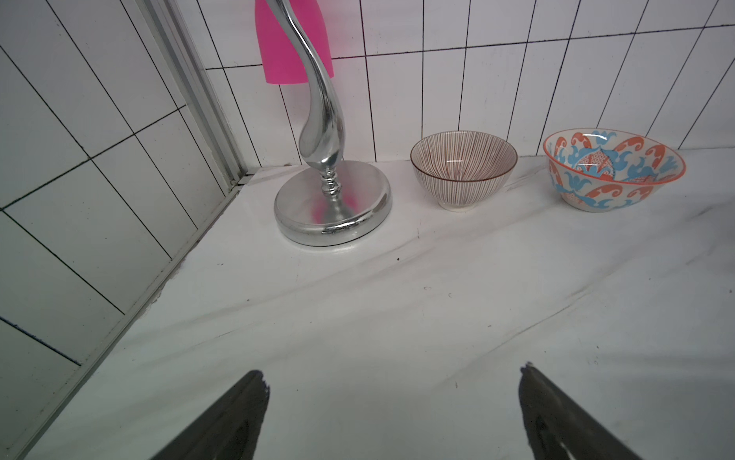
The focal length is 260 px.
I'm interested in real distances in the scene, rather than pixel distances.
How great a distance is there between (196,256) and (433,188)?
0.267 m

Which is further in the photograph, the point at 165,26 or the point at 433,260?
the point at 165,26

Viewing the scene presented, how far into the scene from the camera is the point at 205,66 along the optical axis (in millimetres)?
398

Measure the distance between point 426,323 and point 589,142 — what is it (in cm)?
29.7

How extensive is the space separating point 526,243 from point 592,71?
0.275 metres

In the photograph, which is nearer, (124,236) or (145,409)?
(145,409)

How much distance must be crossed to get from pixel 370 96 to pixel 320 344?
335mm

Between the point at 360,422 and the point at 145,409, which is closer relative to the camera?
the point at 360,422

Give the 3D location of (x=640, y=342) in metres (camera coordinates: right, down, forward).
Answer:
(0.194, 0.074, 0.177)

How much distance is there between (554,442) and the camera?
0.205 feet

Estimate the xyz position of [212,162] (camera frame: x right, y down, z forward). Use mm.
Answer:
(-258, -107, 459)

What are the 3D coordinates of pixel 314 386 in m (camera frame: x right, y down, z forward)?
(-0.036, 0.102, 0.186)

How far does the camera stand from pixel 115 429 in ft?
0.608

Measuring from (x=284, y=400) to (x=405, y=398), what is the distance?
0.270 feet

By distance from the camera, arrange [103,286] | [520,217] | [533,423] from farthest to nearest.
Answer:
[103,286]
[520,217]
[533,423]

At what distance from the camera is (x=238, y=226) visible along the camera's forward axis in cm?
32.9

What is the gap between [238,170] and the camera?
1.573 ft

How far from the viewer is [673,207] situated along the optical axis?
0.869 feet

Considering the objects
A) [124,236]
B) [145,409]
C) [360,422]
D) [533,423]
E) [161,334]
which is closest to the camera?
[533,423]

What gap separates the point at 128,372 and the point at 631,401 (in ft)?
1.149

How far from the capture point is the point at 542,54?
340 millimetres

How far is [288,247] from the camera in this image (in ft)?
0.953

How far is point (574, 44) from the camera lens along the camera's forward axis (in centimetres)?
32.9
